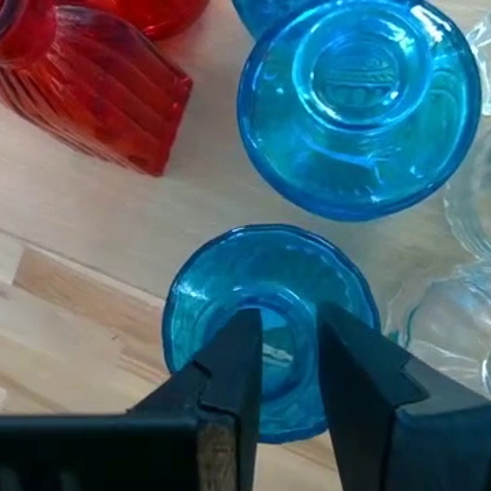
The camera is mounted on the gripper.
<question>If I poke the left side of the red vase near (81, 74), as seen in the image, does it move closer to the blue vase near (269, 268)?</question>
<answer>yes</answer>
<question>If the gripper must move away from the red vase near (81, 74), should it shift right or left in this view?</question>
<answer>right</answer>
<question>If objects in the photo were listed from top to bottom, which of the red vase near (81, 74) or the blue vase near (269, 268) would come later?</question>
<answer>the blue vase</answer>
